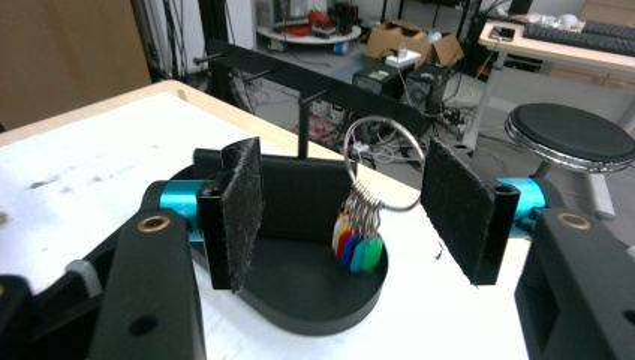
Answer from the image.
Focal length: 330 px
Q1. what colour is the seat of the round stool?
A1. black

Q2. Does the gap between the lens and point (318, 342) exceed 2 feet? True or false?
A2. false

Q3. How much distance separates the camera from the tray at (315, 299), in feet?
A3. Roughly 1.1 feet from the viewpoint.

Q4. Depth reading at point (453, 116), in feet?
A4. Close to 6.5 feet.

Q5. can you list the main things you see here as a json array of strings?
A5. ["gripper fingers", "key tags on a metal ring", "black tray", "black rack with pegs", "table", "stool", "cardboard box", "keyboard", "desk", "cables"]

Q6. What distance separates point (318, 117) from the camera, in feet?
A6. Approximately 6.1 feet.

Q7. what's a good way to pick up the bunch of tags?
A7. grip the big metal ring

